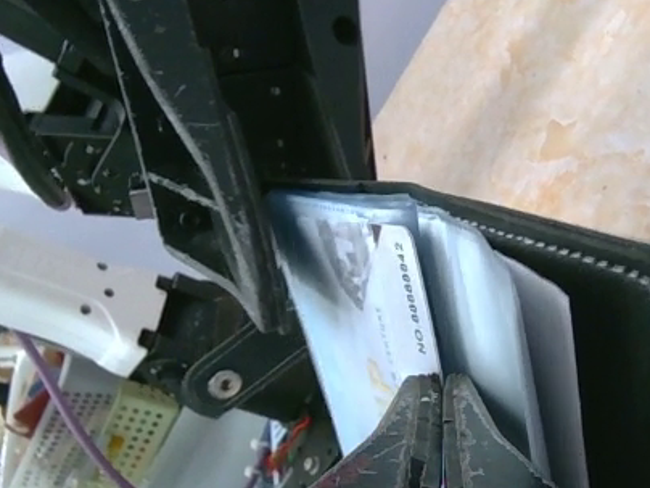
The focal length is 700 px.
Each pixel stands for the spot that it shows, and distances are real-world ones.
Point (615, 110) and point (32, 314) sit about 389 mm from each other.
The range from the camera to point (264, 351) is 557 mm.
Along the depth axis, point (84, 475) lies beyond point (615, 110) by 624 mm.
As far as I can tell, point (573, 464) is 114 mm from the camera.
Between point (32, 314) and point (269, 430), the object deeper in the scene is point (269, 430).
